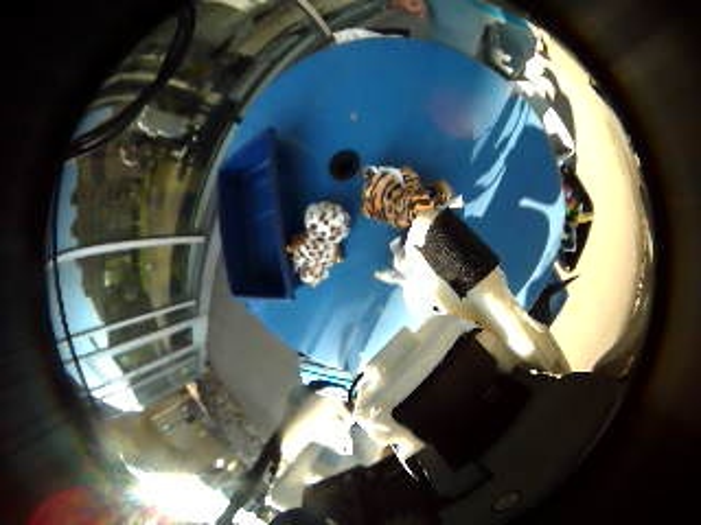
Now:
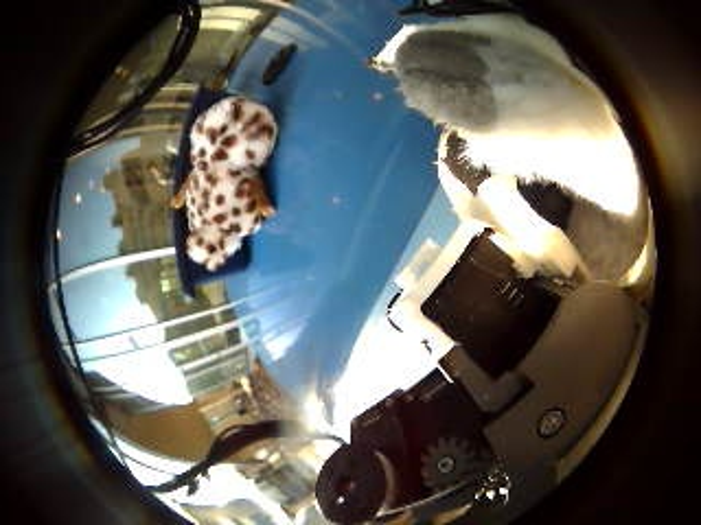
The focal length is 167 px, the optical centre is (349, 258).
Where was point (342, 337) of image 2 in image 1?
[372, 310]
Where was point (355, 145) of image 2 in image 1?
[388, 252]
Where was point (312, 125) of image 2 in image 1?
[371, 235]
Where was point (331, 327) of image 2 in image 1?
[368, 306]
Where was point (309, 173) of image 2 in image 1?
[368, 253]
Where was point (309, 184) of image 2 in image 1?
[367, 257]
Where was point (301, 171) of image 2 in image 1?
[363, 250]
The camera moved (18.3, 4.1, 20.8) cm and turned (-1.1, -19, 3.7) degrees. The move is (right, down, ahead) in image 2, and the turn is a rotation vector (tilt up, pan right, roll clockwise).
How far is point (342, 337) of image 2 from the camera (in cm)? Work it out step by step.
Same point in image 1: (372, 310)
Lens distortion: small
Corrected for the turn = (372, 310) rotated by (1.1, 19, -3.7) degrees = (437, 308)
Disparity in x = 437 − 342 = 95 px
Pixels from centre = 437 − 349 = 88 px
Depth = (focal length × move right − pixels from centre × move ahead) ÷ disparity = (167 × 18.3 − 88 × 20.8) ÷ 95 = (3056.1 − 1830.4) ÷ 95 = 1225.7 ÷ 95 = 12.9 cm
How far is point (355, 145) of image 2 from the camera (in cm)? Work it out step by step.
Same point in image 1: (388, 252)
Lens distortion: too large to triangulate
Depth ≈ 8.7 cm
